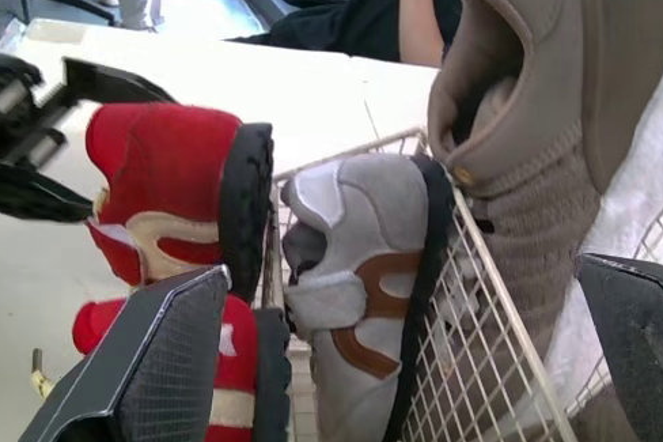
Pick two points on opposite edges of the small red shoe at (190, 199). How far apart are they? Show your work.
Actual size ~ 6.0 cm
Edge pixels: (105, 189), (267, 209)
Size in the image = sqrt((267 - 105)**2 + (209 - 189)**2) = 163 px
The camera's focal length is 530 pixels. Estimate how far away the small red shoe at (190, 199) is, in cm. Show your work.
Depth = focal length * actual size / size in the image = 530 * 6.0 / 163 = 19.5 cm
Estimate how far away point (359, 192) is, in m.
0.199
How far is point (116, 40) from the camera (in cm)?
59.1
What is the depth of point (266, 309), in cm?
18.2
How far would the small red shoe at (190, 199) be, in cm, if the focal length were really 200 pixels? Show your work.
Depth = focal length * actual size / size in the image = 200 * 6.0 / 163 = 7.4 cm
